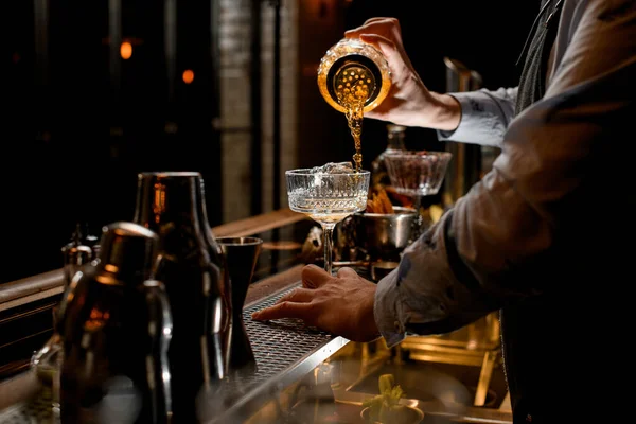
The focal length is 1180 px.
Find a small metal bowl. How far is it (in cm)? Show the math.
Pixel: (385, 232)
Edge pixels: (356, 239), (413, 224)
Span in the image = √((413 - 356)² + (239 - 224)²) = 59 px
Real span ≈ 7.9 cm
Depth = focal length · real span / span in the image = 1180 · 7.9 / 59 = 158.0 cm
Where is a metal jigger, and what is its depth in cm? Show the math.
Pixel: (240, 286)
Edge pixels: (240, 237), (242, 374)
Span in the image = √((242 - 240)² + (374 - 237)²) = 137 px
Real span ≈ 13.2 cm
Depth = focal length · real span / span in the image = 1180 · 13.2 / 137 = 113.7 cm
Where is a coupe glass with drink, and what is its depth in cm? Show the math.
Pixel: (328, 196)
Edge pixels: (324, 269), (331, 163)
Span in the image = √((331 - 324)² + (269 - 163)²) = 106 px
Real span ≈ 12.4 cm
Depth = focal length · real span / span in the image = 1180 · 12.4 / 106 = 138.0 cm
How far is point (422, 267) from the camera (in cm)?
110.8
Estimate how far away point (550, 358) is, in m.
1.193
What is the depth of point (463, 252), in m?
1.079
